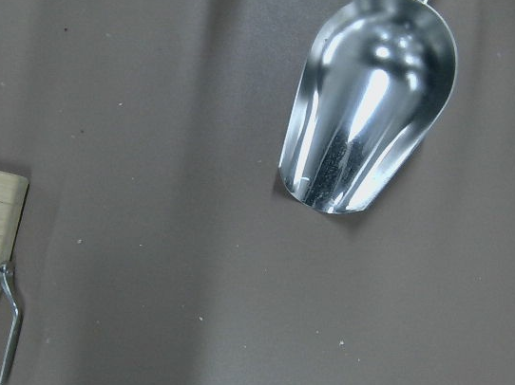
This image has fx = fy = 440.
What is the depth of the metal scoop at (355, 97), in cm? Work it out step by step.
True size: about 9.3 cm
Edge pixels: (300, 80), (434, 121)
Size in the image = sqrt((434 - 300)^2 + (121 - 80)^2) = 140 px
Distance = focal length * true size / size in the image = 440 * 9.3 / 140 = 29.2 cm
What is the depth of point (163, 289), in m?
0.316
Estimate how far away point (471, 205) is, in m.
0.326
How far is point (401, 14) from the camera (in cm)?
28.8
